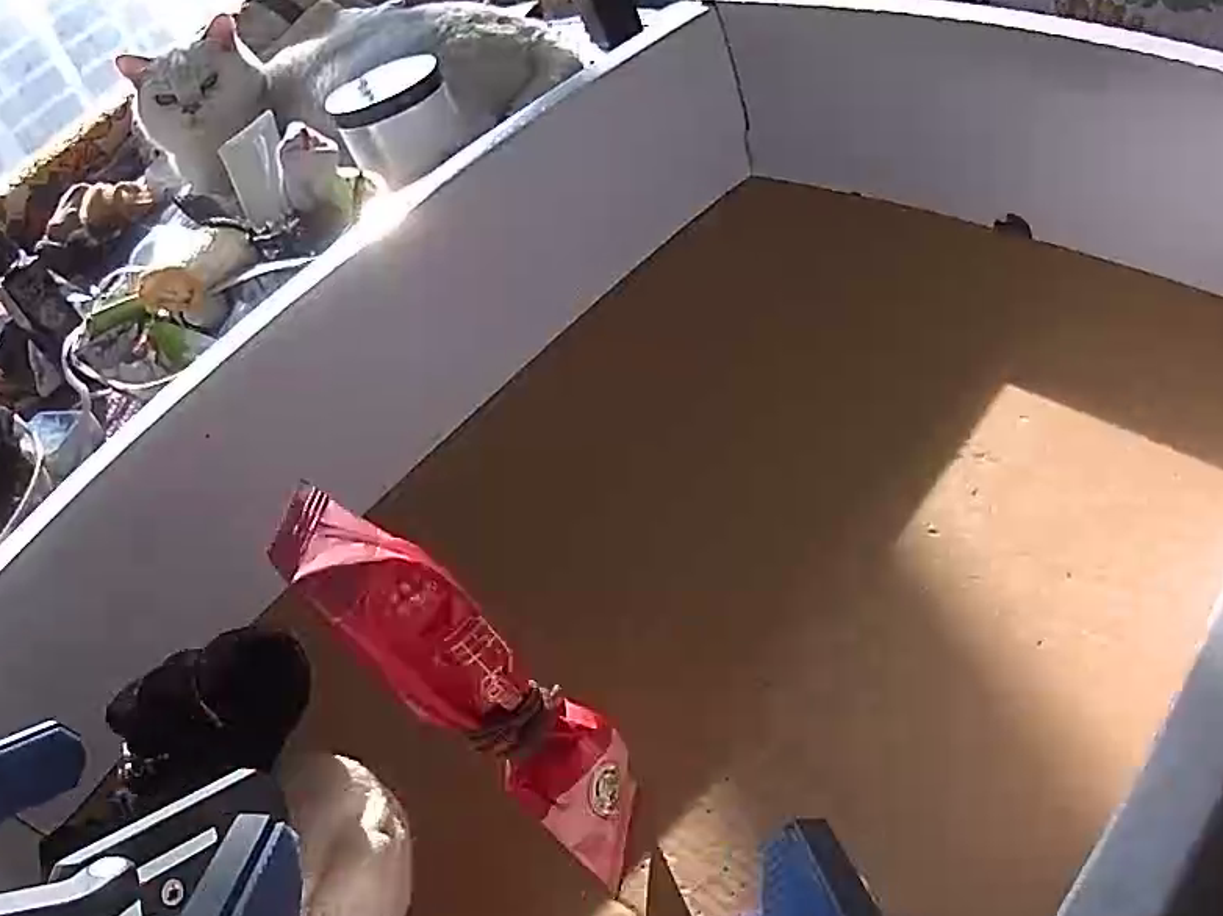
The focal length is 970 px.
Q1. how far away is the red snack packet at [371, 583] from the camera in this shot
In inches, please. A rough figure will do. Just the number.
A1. 9

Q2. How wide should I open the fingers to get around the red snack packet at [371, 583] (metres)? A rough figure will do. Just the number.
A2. 0.03

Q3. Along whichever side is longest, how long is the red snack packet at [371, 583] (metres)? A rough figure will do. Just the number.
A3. 0.12

